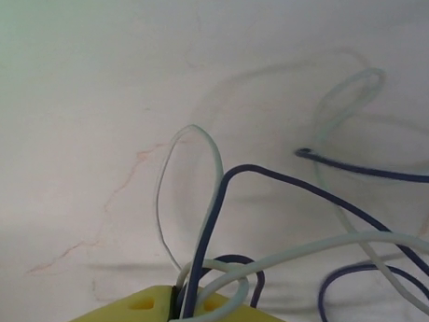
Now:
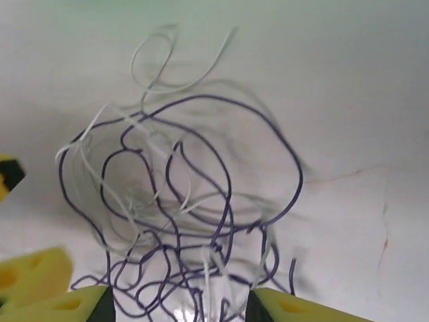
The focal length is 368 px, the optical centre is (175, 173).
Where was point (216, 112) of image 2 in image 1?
out of view
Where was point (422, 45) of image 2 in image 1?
[82, 122]
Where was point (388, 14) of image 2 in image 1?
[51, 95]
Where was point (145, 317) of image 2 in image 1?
out of view
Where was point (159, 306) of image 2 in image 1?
out of view
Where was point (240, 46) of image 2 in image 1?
out of view
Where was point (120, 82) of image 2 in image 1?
out of view
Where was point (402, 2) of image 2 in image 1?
[58, 83]
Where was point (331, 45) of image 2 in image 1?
[16, 131]
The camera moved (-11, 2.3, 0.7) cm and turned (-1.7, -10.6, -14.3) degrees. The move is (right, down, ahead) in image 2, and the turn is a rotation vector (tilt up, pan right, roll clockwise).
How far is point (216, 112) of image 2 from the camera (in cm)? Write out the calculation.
Same point in image 1: out of view, so can't triangulate
Depth by eye ≈ 20.8 cm
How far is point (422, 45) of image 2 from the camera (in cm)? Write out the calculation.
Same point in image 1: (82, 122)
Lens distortion: small
With the camera's turn undone = (82, 122) rotated by (1.7, 10.6, 14.3) degrees = (167, 100)
Parallax in x = 167 - 422 = -255 px
Pixels from centre = 167 - 175 = -8 px
Depth = (focal length · move right - pixels from centre · move ahead) / parallax = (368 · (-11) - (-8) · 0.7) / (-255) = (-4048 - (-5.6)) / (-255) = -4042.4 / (-255) = 15.9 cm
